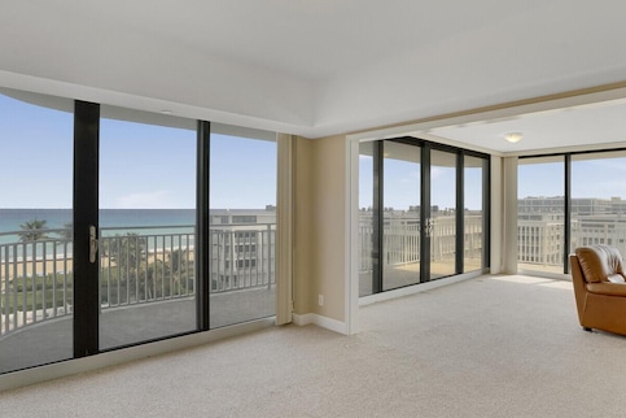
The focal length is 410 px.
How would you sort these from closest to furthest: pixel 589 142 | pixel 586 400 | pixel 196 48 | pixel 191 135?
pixel 586 400
pixel 196 48
pixel 191 135
pixel 589 142

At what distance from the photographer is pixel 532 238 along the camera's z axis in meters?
7.50

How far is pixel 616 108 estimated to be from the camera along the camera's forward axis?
416cm

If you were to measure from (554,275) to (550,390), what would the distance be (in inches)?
199

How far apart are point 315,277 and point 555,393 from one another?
252 centimetres

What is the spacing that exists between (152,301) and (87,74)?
9.61 feet

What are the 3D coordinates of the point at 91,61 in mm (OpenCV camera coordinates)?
(-1460, -975, 2779)

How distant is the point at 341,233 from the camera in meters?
4.25

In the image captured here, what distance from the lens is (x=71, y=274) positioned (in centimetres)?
327

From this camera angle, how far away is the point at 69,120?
10.9 ft

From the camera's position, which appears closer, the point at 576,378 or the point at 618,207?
the point at 576,378

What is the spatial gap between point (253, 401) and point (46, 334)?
7.81 ft

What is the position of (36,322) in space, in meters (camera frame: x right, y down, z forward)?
(-2.55, 1.05, 3.93)

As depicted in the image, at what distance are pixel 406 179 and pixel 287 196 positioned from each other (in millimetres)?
2303

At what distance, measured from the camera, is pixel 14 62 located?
8.22ft

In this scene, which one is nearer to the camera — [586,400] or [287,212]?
[586,400]

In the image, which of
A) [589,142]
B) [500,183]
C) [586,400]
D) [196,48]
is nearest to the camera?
[586,400]

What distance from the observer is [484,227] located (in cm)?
757

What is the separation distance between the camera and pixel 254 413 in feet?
8.49

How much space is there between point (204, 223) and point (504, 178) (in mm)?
6181

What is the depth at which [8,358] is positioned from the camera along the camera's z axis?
3373mm

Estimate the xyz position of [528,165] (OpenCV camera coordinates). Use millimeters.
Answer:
(4124, -832, 7528)

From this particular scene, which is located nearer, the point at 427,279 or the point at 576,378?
the point at 576,378
